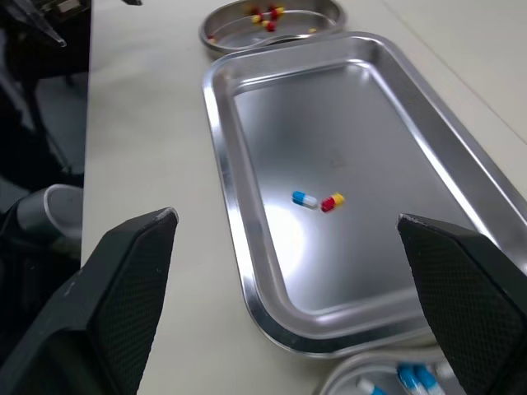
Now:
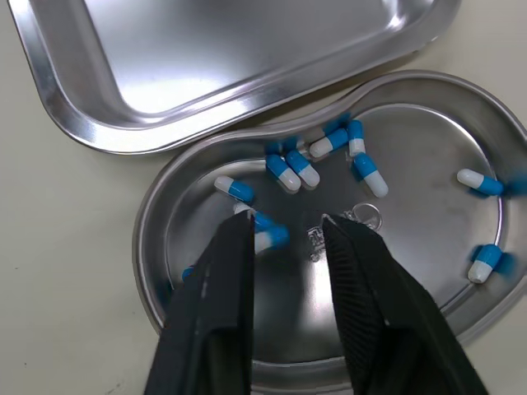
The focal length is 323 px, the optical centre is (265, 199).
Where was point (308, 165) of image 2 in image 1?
[435, 383]
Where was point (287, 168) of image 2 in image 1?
[418, 382]
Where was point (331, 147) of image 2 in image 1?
[452, 371]
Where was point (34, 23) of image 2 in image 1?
[246, 244]
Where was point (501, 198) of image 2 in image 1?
out of view
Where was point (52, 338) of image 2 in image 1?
out of view
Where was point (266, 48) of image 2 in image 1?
[394, 273]
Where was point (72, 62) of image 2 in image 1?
[262, 270]
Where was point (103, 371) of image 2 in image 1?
out of view
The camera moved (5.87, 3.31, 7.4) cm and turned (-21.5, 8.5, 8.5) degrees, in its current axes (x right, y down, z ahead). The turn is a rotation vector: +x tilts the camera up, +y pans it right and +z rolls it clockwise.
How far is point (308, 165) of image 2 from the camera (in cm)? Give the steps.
Same point in image 1: (435, 383)
Lens distortion: small
Without the rotation = (435, 383) rotated by (21.5, -8.5, -8.5) degrees = (376, 221)
Disparity in x = 376 - 308 = 68 px
Pixels from centre = 376 - 265 = 111 px
Depth = (focal length × move right - pixels from centre × move ahead) / disparity = (323 × 5.87 - 111 × 7.4) / 68 = (1896.01 - 821.4) / 68 = 1074.61 / 68 = 15.8 cm
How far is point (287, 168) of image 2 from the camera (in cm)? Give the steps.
Same point in image 1: (418, 382)
Lens distortion: small
Without the rotation = (418, 382) rotated by (21.5, -8.5, -8.5) degrees = (362, 223)
Disparity in x = 362 - 287 = 75 px
Pixels from centre = 362 - 265 = 97 px
Depth = (focal length × move right - pixels from centre × move ahead) / disparity = (323 × 5.87 - 97 × 7.4) / 75 = (1896.01 - 717.8) / 75 = 1178.21 / 75 = 15.7 cm
